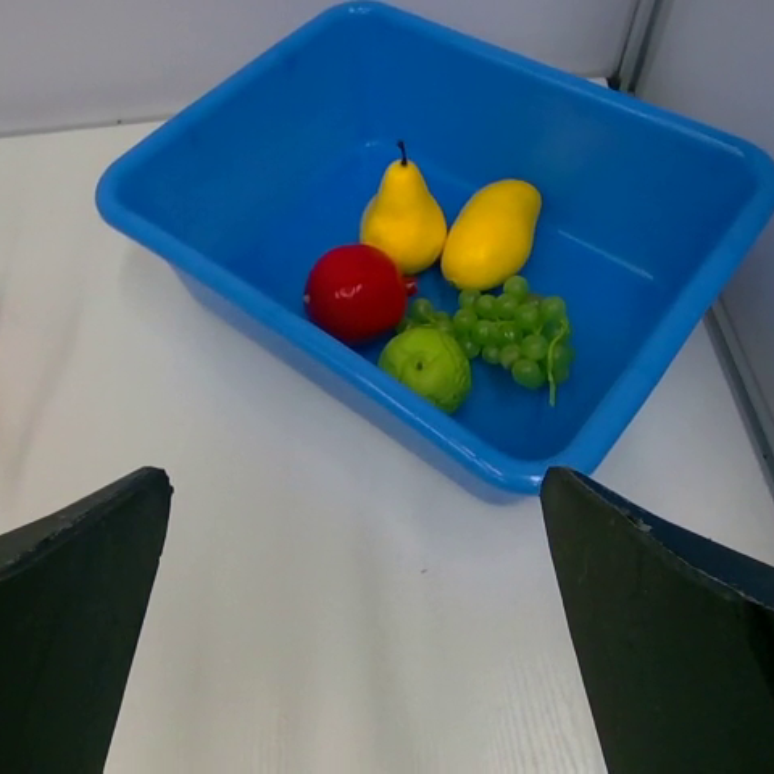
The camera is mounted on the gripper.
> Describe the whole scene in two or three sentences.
A blue plastic bin sits on a white surface, holding a yellow pear, a yellow mango-like fruit, a round red fruit, green grapes and a round green item. Two dark gripper fingers reach in from the lower left and lower right. Pale walls are visible behind the bin.
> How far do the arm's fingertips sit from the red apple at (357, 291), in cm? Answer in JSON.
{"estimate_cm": 31.4}
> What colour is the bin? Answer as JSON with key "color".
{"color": "blue"}
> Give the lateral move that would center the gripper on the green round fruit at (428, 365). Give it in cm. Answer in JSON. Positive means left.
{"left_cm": -4.3}
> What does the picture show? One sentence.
A robot gripper's view of a blue bin of fruit-like items on a white surface.
